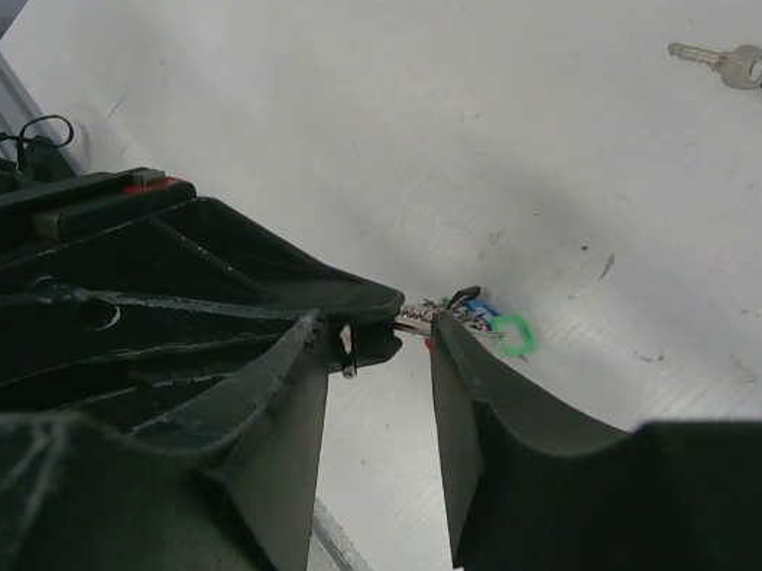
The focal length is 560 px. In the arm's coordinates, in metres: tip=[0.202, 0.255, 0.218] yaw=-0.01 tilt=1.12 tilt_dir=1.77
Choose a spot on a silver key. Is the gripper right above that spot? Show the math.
Silver key: pixel (745, 68)
Spot straight below the gripper: (401, 324)
Gap right in the picture ≈ 0.132 m
Gap up in the picture ≈ 0.149 m
Picture right, in the arm's axes = (cos(yaw), sin(yaw)) = (cos(-0.01), sin(-0.01)) = (1.000, -0.010)
Picture up, in the arm's axes = (-sin(yaw), cos(yaw)) = (0.010, 1.000)
Move = gap right × picture right + gap up × picture up = 0.132 × (1.000, -0.010) + 0.149 × (0.010, 1.000) = (0.133, 0.148) m
New position = tip + move = (0.202, 0.255) + (0.133, 0.148) = (0.335, 0.403) m
Distance to move = √(0.133² + 0.148²) = 0.199 m
Lined up (within 0.02 m)? 0.199 ≥ 0.02, so no
